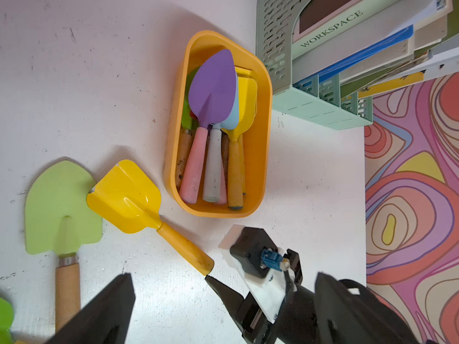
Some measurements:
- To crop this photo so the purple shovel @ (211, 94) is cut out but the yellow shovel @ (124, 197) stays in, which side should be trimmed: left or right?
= right
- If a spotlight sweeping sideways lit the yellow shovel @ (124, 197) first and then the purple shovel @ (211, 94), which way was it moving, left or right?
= right
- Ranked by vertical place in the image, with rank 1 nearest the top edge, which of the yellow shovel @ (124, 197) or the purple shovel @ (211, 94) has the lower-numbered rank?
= the purple shovel
